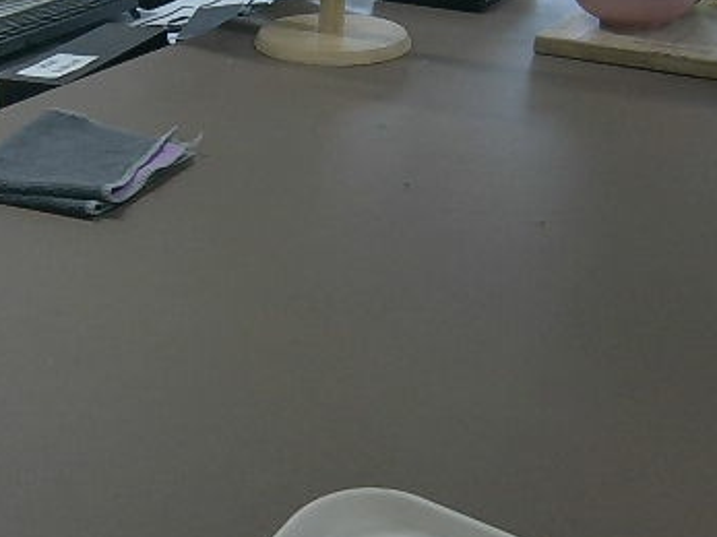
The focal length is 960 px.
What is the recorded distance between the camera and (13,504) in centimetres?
35.3

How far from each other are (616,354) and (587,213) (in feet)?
0.505

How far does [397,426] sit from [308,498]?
56 millimetres

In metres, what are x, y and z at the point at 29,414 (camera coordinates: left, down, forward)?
(0.138, 0.061, 0.401)

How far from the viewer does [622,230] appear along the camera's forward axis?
565mm

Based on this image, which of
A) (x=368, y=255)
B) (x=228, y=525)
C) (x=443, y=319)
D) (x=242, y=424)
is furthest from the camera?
(x=368, y=255)

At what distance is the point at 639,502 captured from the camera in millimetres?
362

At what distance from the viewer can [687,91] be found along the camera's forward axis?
79.2 cm

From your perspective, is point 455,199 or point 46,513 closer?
point 46,513

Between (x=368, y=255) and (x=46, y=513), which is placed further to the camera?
(x=368, y=255)

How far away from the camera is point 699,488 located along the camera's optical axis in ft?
1.211

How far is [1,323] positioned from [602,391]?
11.21 inches

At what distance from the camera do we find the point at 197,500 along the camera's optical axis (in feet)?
1.173

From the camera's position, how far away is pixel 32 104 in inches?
29.24

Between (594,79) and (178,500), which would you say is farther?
(594,79)

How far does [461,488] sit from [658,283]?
19.8 centimetres

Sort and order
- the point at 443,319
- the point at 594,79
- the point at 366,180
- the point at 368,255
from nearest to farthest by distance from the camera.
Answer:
1. the point at 443,319
2. the point at 368,255
3. the point at 366,180
4. the point at 594,79

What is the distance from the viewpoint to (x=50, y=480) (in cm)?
36.6

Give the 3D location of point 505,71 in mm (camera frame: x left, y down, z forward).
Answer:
(-128, -173, 841)

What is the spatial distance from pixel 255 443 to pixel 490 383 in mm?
109

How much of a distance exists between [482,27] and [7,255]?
0.597m

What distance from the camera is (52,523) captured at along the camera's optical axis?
0.345 m

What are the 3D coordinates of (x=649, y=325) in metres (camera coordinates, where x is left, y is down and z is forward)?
(-0.141, 0.027, 0.472)
